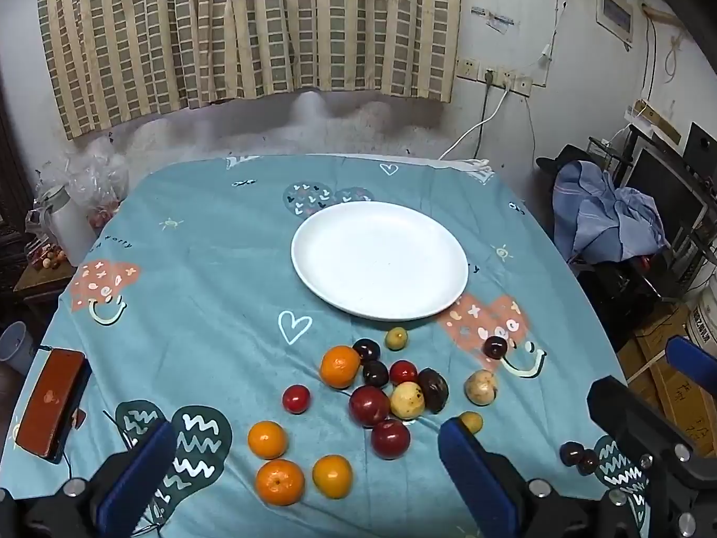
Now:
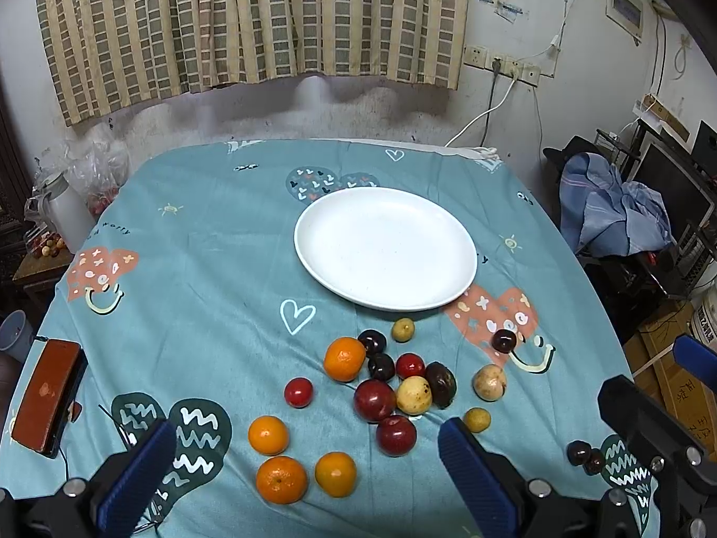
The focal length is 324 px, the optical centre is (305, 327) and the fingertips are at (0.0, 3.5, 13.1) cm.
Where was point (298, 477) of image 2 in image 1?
[296, 478]
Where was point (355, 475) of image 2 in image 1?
[351, 477]
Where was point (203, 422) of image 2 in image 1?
[204, 428]
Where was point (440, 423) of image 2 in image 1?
[435, 426]
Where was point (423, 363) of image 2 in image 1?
[415, 370]
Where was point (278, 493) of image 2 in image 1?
[276, 494]
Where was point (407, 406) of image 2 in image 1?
[400, 410]
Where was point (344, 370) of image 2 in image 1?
[340, 377]
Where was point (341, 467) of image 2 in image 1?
[337, 469]
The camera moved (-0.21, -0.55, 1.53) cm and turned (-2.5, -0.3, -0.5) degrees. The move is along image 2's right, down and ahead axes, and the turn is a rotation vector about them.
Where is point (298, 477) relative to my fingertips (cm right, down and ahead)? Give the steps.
Same point in image 1: (296, 478)
Lens distortion: too large to triangulate
Depth ≈ 26.0 cm
Right of the camera ≈ -0.7 cm
Down from the camera ≈ 13.0 cm
Offset = (right, down, depth) - fingertips = (-0.7, 13.0, 26.0) - (0.0, 3.5, 13.1) = (-0.7, 9.5, 12.9) cm
If I closed now, would that point be between the fingertips? no
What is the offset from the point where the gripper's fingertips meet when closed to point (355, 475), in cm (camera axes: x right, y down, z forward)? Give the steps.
Same point in image 1: (351, 477)
Lens distortion: small
With the camera's turn undone = (351, 477) rotated by (2.5, 0.3, 0.5) degrees = (351, 461)
Disparity in y = 461 - 475 = -14 px
Pixels from centre = 461 - 327 = 134 px
Depth = (focal length * move down - pixels from centre * move ahead) / disparity = (324 * (-0.55) - 134 * 1.53) / (-14) = (-178.2 - 205.02) / (-14) = -383.22 / (-14) = 27.4 cm
Right of the camera ≈ 4.6 cm
Down from the camera ≈ 13.6 cm
Offset = (right, down, depth) - fingertips = (4.6, 13.6, 27.4) - (0.0, 3.5, 13.1) = (4.6, 10.1, 14.3) cm
If I closed now, would that point be between the fingertips? no
